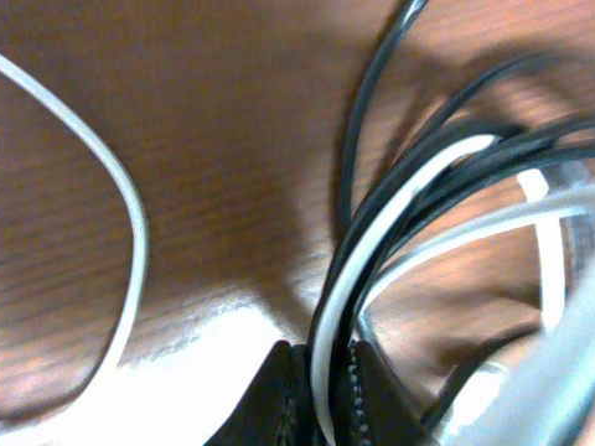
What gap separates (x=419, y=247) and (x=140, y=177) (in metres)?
0.084

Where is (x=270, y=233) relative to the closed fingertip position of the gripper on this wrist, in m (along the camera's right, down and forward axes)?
(-0.013, -0.031, 0.021)

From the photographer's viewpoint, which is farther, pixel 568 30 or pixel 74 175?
pixel 568 30

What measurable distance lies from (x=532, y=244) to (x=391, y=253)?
6.3cm

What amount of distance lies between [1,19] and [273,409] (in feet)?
0.341

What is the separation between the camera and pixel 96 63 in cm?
10.1

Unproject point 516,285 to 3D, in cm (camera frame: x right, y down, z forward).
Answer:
(7.7, 2.2, 13.7)

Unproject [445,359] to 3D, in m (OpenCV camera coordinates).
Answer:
(0.051, 0.047, 0.136)

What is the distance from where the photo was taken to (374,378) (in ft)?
0.240

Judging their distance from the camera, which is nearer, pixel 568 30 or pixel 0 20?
pixel 0 20

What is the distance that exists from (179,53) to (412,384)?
0.124m

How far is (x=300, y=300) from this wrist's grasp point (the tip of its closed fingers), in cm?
2.9

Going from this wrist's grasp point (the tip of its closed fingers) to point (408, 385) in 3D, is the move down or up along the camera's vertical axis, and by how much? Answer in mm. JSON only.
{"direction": "down", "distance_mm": 21}

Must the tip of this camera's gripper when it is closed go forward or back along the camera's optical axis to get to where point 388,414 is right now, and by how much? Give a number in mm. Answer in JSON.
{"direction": "back", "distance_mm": 34}

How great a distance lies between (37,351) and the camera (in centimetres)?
10.8

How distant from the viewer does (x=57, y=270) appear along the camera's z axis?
0.347 feet

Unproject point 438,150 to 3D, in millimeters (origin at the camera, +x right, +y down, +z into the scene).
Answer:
(41, -21, 115)

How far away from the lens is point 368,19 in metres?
0.113

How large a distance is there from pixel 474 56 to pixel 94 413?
0.500 ft

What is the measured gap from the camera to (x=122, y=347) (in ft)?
0.368

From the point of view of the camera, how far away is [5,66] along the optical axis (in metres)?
0.097

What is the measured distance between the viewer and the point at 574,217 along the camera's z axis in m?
0.133

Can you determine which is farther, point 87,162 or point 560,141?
point 560,141

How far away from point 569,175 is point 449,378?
3.22 inches

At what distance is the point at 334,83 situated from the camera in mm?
114
